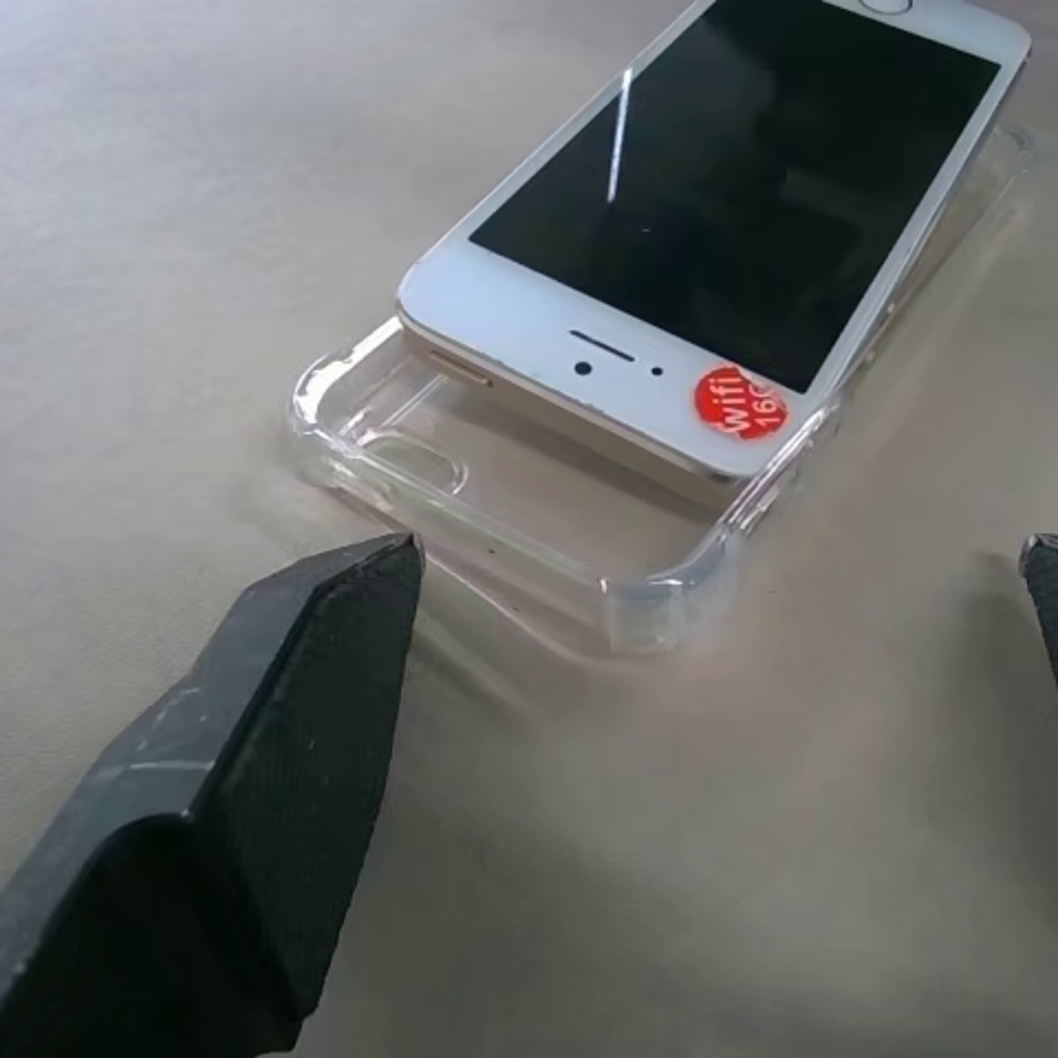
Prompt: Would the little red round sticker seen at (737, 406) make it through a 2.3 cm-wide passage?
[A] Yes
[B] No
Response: [A] Yes

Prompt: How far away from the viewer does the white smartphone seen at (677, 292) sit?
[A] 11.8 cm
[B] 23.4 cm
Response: [A] 11.8 cm

